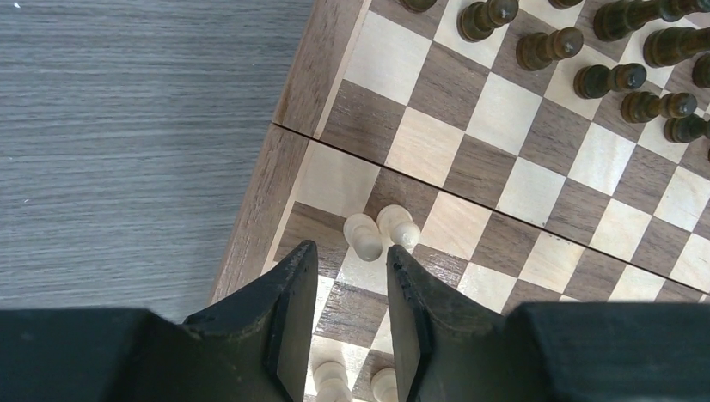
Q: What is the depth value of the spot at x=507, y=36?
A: The camera is 0.166 m from the spot at x=507, y=36.
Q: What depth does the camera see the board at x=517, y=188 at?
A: The board at x=517, y=188 sits about 0.183 m away.
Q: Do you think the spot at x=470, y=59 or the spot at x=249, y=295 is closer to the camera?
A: Going with the spot at x=249, y=295.
